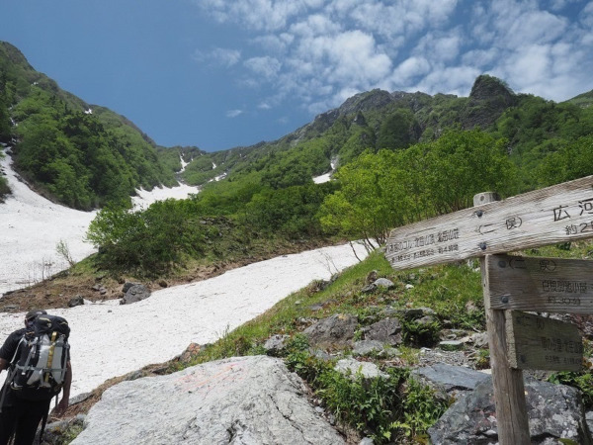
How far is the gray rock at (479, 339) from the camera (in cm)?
649.2
